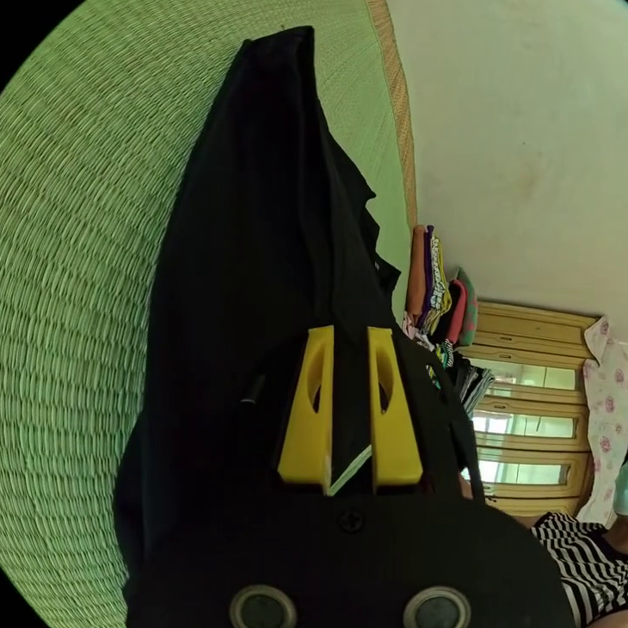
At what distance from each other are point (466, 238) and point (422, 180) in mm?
510

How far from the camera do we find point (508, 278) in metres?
1.409

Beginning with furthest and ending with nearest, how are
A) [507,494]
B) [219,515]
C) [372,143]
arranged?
1. [507,494]
2. [372,143]
3. [219,515]

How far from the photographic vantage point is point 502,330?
1.619 meters

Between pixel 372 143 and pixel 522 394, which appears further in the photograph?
pixel 522 394

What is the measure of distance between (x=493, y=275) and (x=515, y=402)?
104.5 cm

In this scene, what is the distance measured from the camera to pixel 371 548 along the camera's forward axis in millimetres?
35

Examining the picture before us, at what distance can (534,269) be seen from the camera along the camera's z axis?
120.0cm

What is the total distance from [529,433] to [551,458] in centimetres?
33.4

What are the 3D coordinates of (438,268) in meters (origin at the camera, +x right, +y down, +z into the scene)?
(0.581, -0.226, 1.039)

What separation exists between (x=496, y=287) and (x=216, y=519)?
7.026 ft

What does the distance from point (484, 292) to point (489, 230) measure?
79.2 centimetres

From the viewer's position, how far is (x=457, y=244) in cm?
132.0

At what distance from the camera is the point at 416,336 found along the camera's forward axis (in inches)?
43.15

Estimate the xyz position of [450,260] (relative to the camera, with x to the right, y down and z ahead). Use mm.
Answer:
(933, -395, 1491)

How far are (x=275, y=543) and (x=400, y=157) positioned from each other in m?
0.828

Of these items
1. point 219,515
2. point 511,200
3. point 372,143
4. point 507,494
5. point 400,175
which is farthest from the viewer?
point 507,494

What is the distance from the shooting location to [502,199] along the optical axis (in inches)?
34.41

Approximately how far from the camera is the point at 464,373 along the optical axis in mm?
1338

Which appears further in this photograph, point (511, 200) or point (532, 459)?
point (532, 459)

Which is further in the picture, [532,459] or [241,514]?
[532,459]

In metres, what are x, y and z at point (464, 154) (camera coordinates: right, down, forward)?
(0.599, -0.695, 0.766)

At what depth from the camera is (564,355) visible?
1.298 metres
